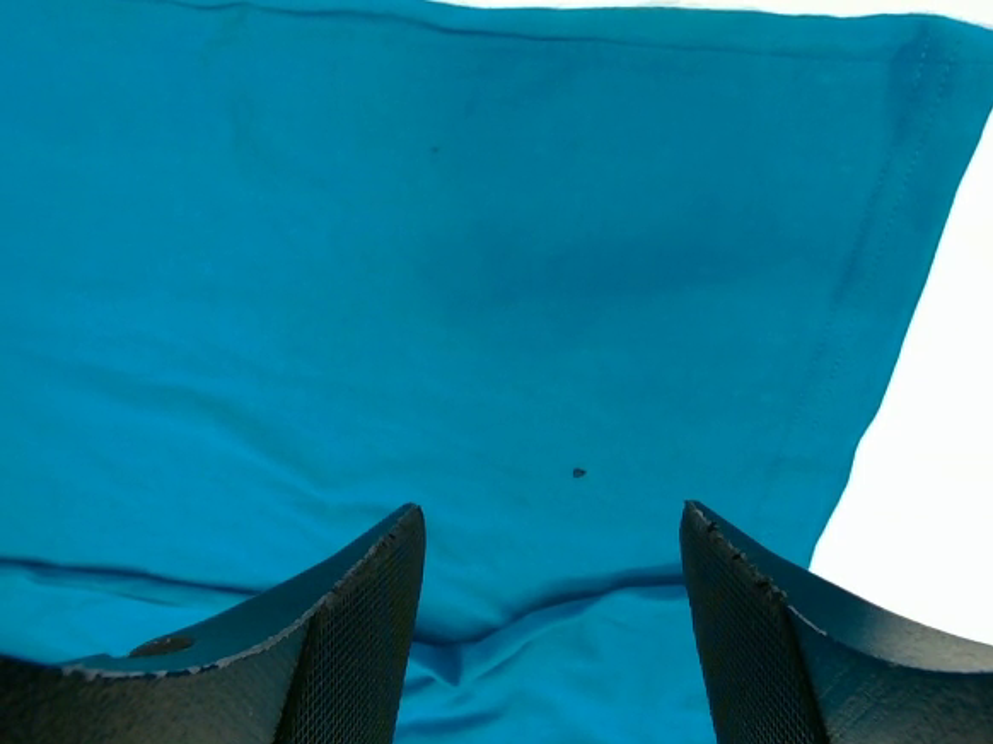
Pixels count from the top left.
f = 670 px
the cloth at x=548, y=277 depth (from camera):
20.4 centimetres.
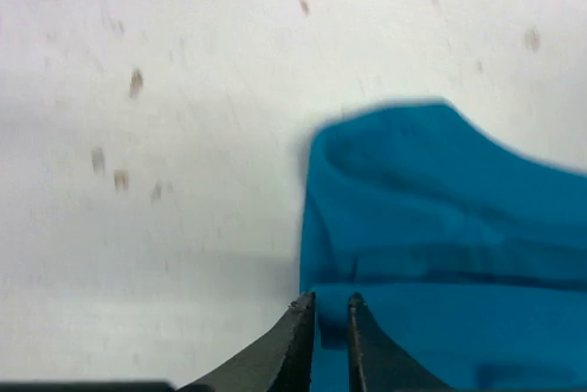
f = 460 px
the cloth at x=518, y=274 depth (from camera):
20.4 centimetres.
